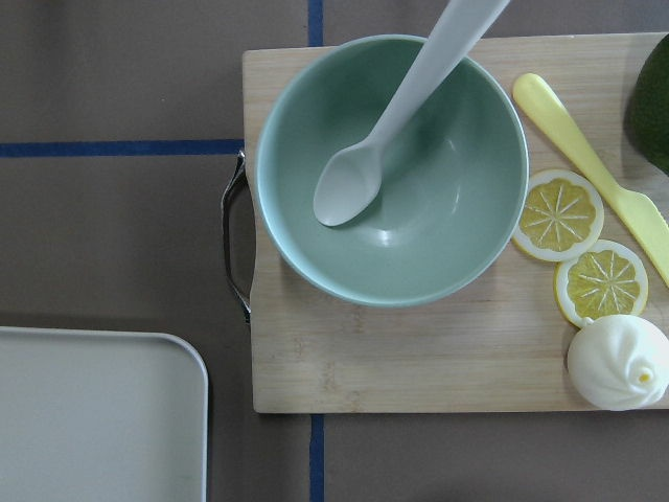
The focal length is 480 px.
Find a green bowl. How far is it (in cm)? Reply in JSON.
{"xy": [442, 217], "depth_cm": 28.2}
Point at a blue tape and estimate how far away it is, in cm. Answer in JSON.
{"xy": [182, 146], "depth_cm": 33.5}
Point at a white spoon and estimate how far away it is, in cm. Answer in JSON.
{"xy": [349, 183], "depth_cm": 28.1}
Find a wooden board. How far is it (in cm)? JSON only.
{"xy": [484, 349], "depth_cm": 31.3}
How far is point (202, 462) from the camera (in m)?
0.34
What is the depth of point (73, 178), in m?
0.34
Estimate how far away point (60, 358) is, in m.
0.34
